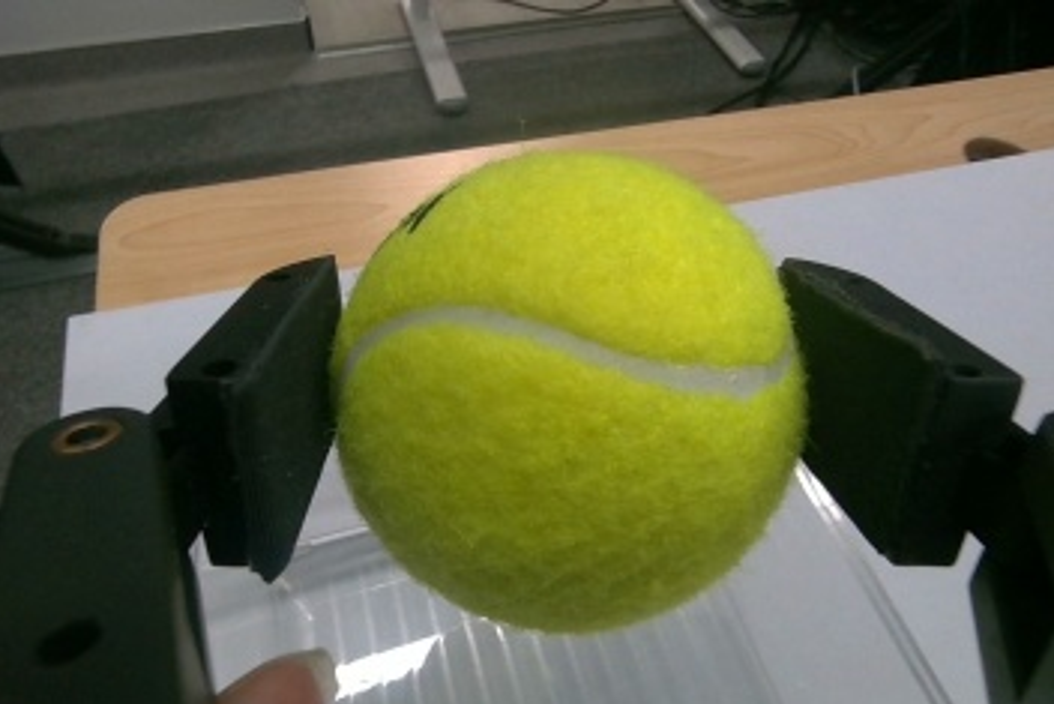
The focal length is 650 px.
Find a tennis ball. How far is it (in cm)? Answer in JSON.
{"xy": [564, 369], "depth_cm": 7.6}
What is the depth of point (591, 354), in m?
0.076
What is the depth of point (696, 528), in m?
0.080
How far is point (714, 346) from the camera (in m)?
0.079
